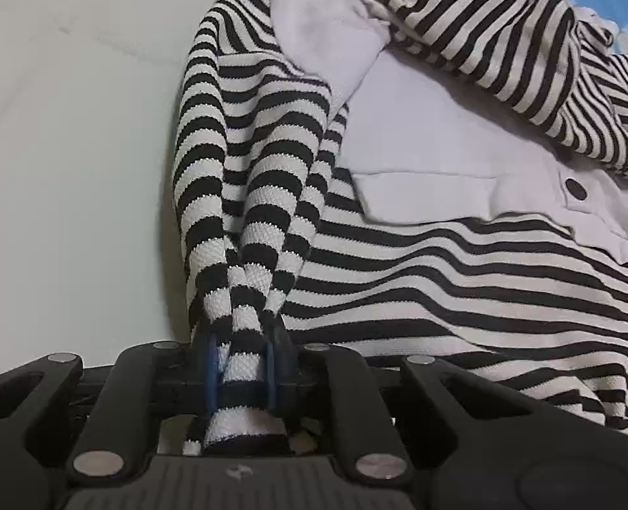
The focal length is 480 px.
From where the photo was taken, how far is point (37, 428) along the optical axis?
0.066 metres

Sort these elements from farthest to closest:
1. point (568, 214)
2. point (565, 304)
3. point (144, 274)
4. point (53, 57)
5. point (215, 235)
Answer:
point (568, 214), point (565, 304), point (53, 57), point (144, 274), point (215, 235)

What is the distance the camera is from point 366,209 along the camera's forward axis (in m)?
0.235

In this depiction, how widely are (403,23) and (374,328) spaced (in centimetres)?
21.6

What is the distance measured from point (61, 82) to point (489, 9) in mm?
287

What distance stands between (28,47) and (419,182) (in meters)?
0.227

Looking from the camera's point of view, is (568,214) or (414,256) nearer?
(414,256)

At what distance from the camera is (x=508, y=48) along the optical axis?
0.294m

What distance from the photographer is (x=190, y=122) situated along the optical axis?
18.0cm

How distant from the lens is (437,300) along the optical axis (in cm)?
22.4

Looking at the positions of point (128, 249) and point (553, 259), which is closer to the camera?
point (128, 249)

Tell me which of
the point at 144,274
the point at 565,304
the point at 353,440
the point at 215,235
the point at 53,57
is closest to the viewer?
the point at 353,440

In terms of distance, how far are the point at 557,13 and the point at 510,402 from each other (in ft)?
1.044

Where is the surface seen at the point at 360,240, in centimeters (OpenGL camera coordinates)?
(2.2, 0.7, -22.9)

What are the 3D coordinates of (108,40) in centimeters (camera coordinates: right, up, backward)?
(-11.1, 11.8, -22.9)

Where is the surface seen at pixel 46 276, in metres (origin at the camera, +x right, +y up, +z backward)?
(-0.105, -0.010, -0.171)

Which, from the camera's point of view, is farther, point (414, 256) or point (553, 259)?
point (553, 259)

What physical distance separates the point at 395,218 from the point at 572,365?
0.135 metres

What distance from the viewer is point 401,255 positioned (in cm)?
23.2

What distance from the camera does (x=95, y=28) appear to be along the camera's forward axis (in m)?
0.228

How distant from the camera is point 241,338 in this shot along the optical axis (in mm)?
129

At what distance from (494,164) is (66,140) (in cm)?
25.0

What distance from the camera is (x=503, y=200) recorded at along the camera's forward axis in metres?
0.276
